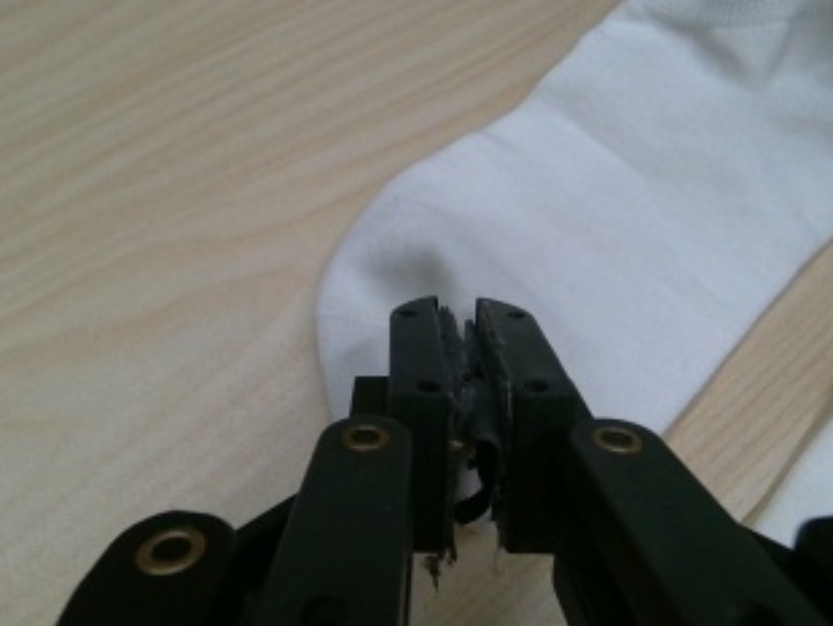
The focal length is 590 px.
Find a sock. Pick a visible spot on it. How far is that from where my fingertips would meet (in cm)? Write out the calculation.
Where the fingertips would meet: pixel (458, 358), depth ≈ 11.4 cm
Sock: pixel (724, 130), depth ≈ 16.0 cm
Forward = object depth - fingertip depth = 16.0 - 11.4 = 4.6 cm
Right of the fingertips ≈ 7.7 cm
Down from the fingertips ≈ -6.0 cm
Total distance = sqrt(forward^2 + right^2 + down^2) = sqrt(4.6^2 + 7.7^2 + (-6.0)^2) = 10.8 cm
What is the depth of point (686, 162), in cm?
15.5
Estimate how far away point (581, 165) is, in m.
0.150
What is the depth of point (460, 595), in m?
0.104
